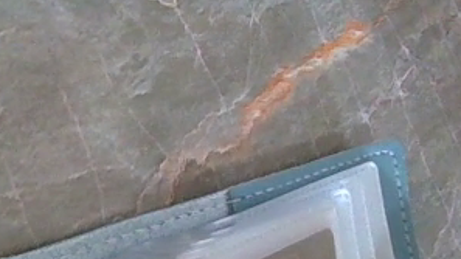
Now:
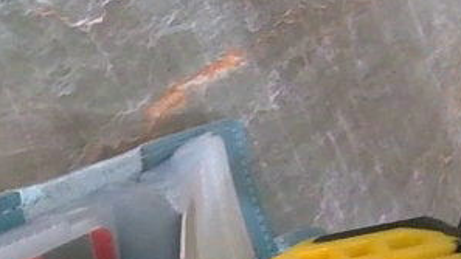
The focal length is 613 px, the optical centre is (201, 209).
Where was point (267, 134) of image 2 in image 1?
[390, 129]
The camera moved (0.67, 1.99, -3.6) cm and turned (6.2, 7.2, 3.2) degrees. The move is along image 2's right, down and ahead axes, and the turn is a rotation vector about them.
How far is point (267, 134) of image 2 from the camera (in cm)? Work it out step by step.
In image 1: (390, 129)
Lens distortion: small
With the camera's turn undone = (390, 129) rotated by (-6.2, -7.2, -3.2) degrees = (304, 189)
Disparity in y = 189 - 134 = 55 px
Pixels from centre = 189 - 209 = -20 px
Depth = (focal length * move down - pixels from centre * move ahead) / disparity = (613 * 1.99 - (-20) * (-3.6)) / 55 = (1219.87 - 72) / 55 = 1147.87 / 55 = 20.9 cm
